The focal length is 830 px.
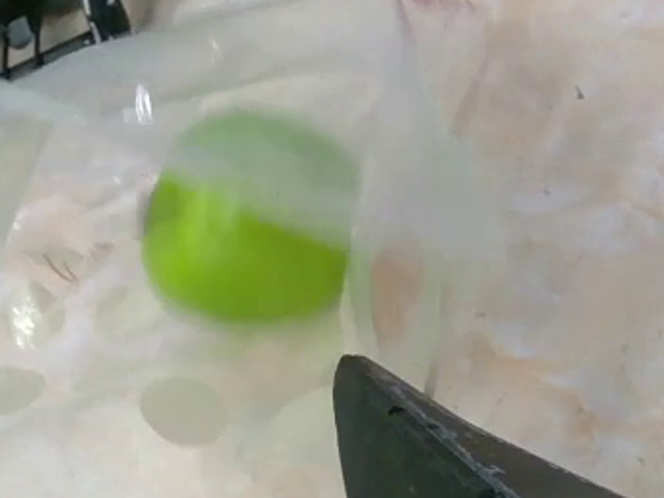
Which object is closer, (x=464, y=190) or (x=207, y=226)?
(x=207, y=226)

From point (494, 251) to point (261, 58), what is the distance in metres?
0.140

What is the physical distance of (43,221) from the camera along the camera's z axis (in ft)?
1.404

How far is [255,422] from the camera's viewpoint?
1.136 feet

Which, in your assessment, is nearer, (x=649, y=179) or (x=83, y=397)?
(x=649, y=179)

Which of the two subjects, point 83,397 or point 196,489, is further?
point 83,397

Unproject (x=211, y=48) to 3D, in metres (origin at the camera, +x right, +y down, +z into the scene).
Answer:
(-0.059, -0.097, 0.398)

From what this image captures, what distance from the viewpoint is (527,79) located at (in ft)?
1.125

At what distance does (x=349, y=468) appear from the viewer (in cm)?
14.2

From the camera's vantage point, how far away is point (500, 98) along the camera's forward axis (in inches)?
13.57

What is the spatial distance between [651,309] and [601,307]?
1.5cm

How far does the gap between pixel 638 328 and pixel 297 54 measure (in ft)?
0.589

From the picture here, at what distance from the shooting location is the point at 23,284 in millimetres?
424

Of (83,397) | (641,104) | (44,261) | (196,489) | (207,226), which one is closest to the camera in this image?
(207,226)

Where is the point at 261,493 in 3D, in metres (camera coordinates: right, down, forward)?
(-0.029, 0.099, 0.336)

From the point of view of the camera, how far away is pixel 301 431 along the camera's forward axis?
337mm

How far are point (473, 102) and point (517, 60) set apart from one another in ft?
0.074

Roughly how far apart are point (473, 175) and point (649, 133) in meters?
0.060

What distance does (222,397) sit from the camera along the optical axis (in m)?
0.356

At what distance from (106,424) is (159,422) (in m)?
0.031

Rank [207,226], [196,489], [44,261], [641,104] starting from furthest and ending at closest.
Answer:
[44,261] → [196,489] → [641,104] → [207,226]

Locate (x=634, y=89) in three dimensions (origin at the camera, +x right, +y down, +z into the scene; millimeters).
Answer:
(105, -57, 325)

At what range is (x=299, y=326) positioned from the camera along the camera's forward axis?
0.338m
